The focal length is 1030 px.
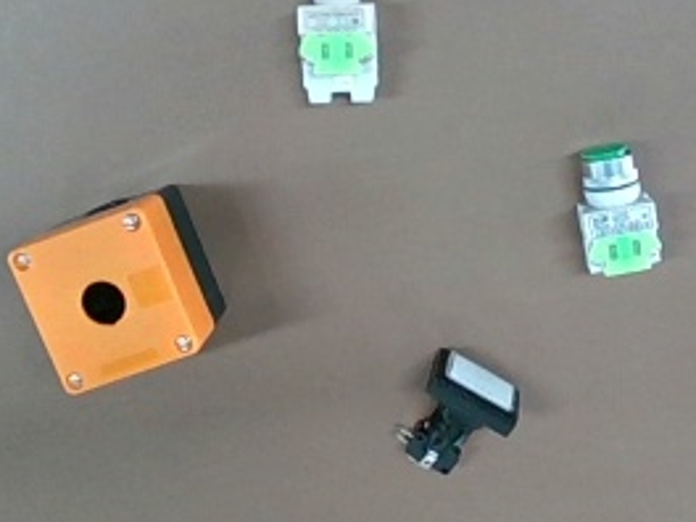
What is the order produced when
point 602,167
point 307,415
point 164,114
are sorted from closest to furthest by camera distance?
1. point 602,167
2. point 164,114
3. point 307,415

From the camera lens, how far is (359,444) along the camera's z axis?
58.3 cm

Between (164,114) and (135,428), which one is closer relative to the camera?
(164,114)

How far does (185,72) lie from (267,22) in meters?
0.05

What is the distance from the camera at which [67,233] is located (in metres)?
0.50

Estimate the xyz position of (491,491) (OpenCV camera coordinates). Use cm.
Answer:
(8.2, 12.9, 58.4)

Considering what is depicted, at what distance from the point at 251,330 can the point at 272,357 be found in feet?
0.06

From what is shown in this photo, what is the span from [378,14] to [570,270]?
17.0 centimetres

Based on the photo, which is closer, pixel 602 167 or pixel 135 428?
pixel 602 167

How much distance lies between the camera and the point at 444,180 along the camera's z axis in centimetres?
53.9

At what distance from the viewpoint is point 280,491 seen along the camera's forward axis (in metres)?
0.60

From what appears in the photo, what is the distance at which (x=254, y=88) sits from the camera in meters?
0.54

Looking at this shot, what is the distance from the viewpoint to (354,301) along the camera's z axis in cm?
56.2

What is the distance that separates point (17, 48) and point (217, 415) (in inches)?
8.85

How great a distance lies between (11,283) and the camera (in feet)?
1.89

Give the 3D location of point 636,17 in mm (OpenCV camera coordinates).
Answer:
(148, -125, 506)

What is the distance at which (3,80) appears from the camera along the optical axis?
0.55 meters

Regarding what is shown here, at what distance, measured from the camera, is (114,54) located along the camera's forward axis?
0.54m

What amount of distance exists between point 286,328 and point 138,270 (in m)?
0.10

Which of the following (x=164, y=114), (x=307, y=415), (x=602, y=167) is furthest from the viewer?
(x=307, y=415)

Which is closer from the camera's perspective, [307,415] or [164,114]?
[164,114]

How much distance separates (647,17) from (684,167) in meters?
0.08

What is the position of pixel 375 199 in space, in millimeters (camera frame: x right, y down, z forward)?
(15, -34, 545)
